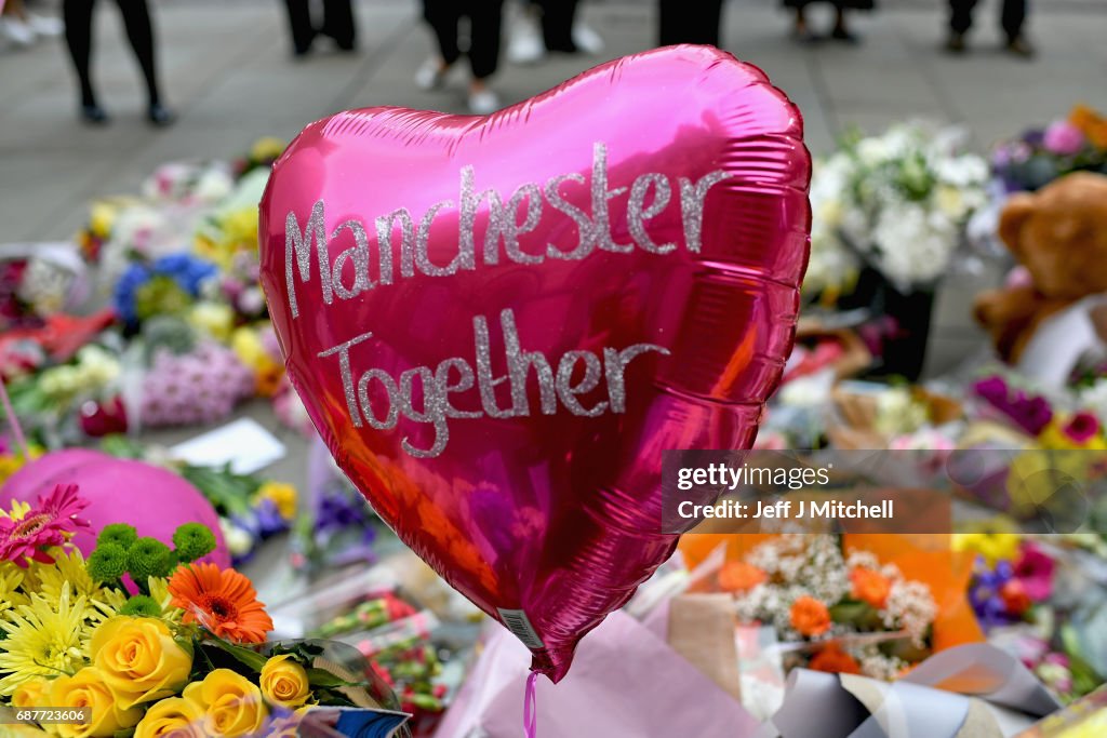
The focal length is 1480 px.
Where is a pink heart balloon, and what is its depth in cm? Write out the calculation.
Pixel: (544, 317)
Edge pixels: (398, 534), (725, 55)
Size in pixels = √((725 - 398)² + (534 - 55)²) = 580 px
Physical size ≈ 41.5 cm
Distance from the camera = focal length · physical size / size in pixels = 1480 · 41.5 / 580 = 105.9 cm
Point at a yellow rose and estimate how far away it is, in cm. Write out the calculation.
Pixel: (138, 658)
Edge pixels: (93, 632), (183, 684)
Size in pixels = √((183 - 93)² + (684 - 632)²) = 104 px
Physical size ≈ 7.1 cm
Distance from the camera = focal length · physical size / size in pixels = 1480 · 7.1 / 104 = 101.0 cm
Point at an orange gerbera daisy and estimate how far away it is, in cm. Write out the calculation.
Pixel: (221, 602)
Edge pixels: (173, 574), (268, 631)
Size in pixels = √((268 - 173)² + (631 - 574)²) = 111 px
Physical size ≈ 7.9 cm
Distance from the camera = focal length · physical size / size in pixels = 1480 · 7.9 / 111 = 105.3 cm
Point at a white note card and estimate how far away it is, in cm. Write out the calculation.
Pixel: (232, 447)
Edge pixels: (170, 451), (283, 445)
Size in pixels = √((283 - 170)² + (451 - 445)²) = 113 px
Physical size ≈ 18.6 cm
Distance from the camera = focal length · physical size / size in pixels = 1480 · 18.6 / 113 = 243.6 cm
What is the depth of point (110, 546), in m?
1.08
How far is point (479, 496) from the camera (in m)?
1.08
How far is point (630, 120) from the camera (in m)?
1.03
